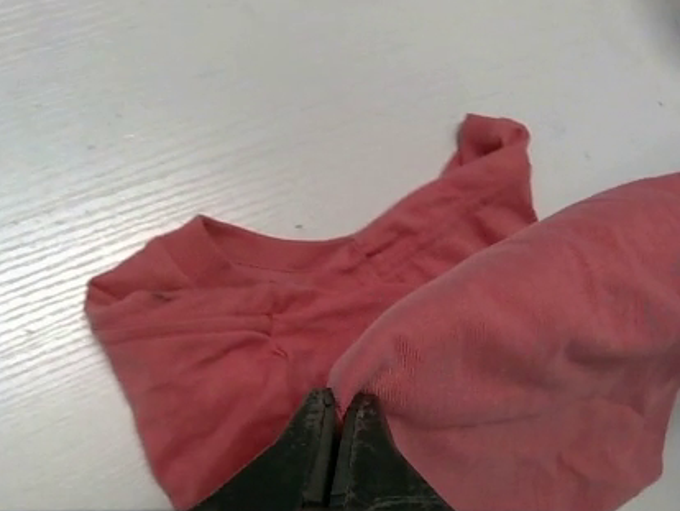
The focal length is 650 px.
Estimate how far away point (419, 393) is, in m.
0.16
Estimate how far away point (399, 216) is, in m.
0.34
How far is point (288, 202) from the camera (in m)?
0.33
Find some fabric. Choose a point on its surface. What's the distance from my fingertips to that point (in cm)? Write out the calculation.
Where the fingertips would meet: pixel (345, 407), depth ≈ 14.9 cm
Fabric: pixel (222, 321), depth ≈ 29.5 cm
Forward = object depth − fingertip depth = 29.5 − 14.9 = 14.6 cm
Right of the fingertips ≈ -6.1 cm
Down from the fingertips ≈ -2.3 cm
Distance = √(forward² + right² + down²) = √(14.6² + (-6.1)² + (-2.3)²) = 16.0 cm
